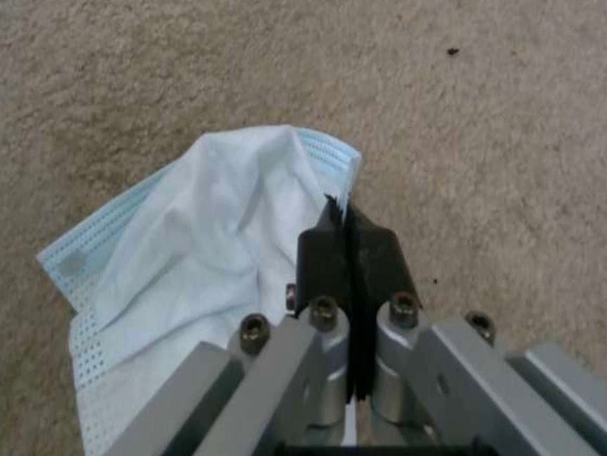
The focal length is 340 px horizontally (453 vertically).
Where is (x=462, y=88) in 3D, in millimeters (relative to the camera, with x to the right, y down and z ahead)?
(83, -55, 176)

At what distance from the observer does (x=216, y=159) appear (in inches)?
5.75

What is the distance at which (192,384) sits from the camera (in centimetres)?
6.9

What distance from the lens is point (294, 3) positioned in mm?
191

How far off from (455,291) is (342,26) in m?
0.120

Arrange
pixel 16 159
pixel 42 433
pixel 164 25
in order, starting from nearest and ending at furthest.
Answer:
pixel 42 433, pixel 16 159, pixel 164 25

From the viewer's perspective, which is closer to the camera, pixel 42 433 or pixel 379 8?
pixel 42 433

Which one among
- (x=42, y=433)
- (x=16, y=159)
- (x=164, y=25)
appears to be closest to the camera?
(x=42, y=433)

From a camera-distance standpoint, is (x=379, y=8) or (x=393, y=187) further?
(x=379, y=8)

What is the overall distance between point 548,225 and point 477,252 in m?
0.036

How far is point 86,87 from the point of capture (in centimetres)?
16.9

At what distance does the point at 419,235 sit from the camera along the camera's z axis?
14.8 cm

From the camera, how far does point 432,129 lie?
0.167 metres

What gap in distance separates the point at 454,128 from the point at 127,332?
16.1cm

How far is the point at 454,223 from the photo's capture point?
150mm

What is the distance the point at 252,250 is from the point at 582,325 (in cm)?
13.6

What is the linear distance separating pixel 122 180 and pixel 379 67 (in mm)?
132

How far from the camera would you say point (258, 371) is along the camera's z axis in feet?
0.228

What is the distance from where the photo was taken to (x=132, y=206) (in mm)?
143

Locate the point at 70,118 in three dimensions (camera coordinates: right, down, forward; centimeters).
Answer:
(-11.0, -3.9, 16.4)

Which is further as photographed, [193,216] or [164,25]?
[164,25]

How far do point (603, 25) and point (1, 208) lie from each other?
0.315 m

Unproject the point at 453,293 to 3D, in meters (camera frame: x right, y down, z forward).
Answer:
(0.062, 0.020, 0.139)
